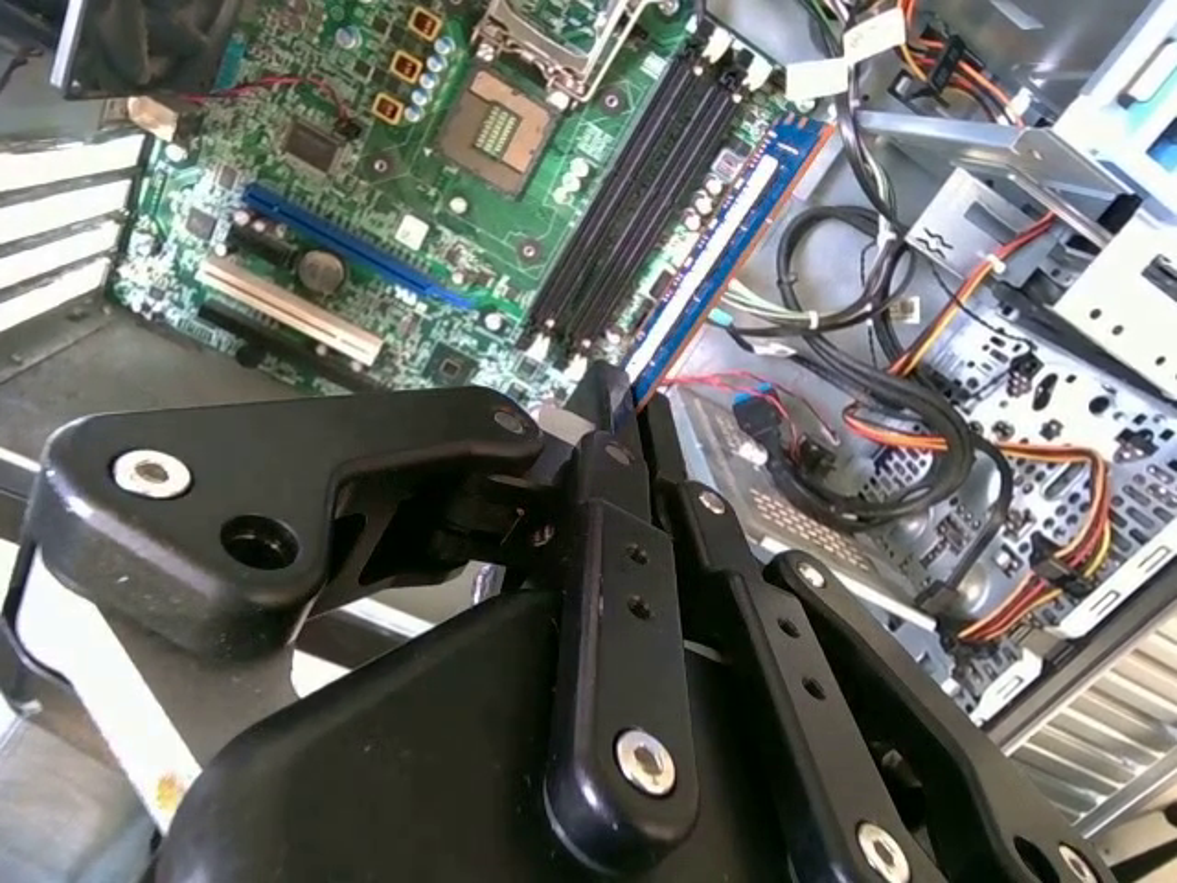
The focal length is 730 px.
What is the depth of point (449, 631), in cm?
7.6
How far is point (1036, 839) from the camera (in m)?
0.078
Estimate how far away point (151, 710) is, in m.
0.062
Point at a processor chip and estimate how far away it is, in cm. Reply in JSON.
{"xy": [497, 133], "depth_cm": 31.8}
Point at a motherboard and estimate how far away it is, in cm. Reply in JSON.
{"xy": [444, 192], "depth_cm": 32.9}
